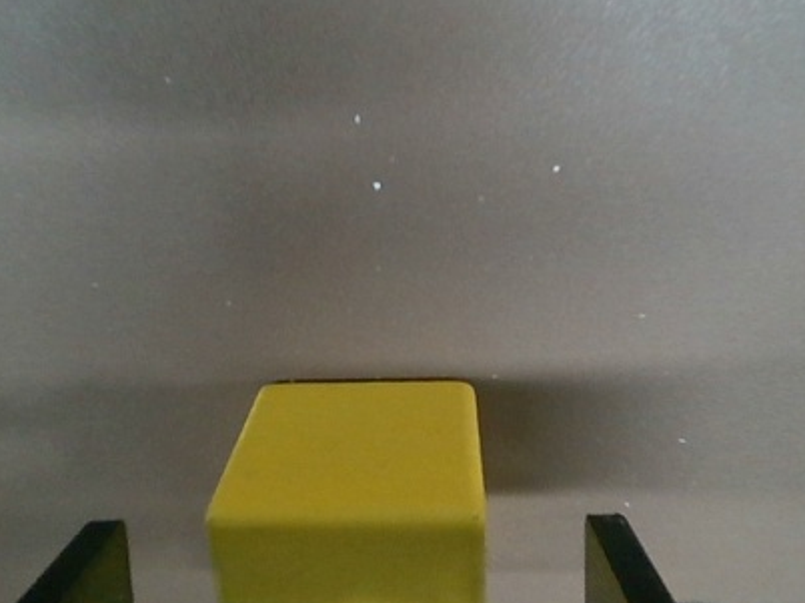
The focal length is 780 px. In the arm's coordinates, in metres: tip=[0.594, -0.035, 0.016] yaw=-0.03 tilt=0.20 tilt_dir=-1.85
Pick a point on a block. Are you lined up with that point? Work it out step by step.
Block: pixel (345, 519)
Going straight down, the gripper lands at: (358, 533)
Error right in the picture ~ 0.000 m
Error up in the picture ~ 0.019 m
Picture right, in the arm's axes = (cos(yaw), sin(yaw)) = (cos(-0.03), sin(-0.03)) = (1.000, -0.030)
Picture up, in the arm's axes = (-sin(yaw), cos(yaw)) = (0.030, 1.000)
Move = error right * picture right + error up * picture up = 0.000 * (1.000, -0.030) + 0.019 * (0.030, 1.000) = (0.001, 0.019) m
Goal = tip + move = (0.594, -0.035) + (0.001, 0.019) = (0.595, -0.016) m
Distance to move = sqrt(0.001**2 + 0.019**2) = 0.019 m
Lined up (within 0.02 m)? 0.019 < 0.02, so yes
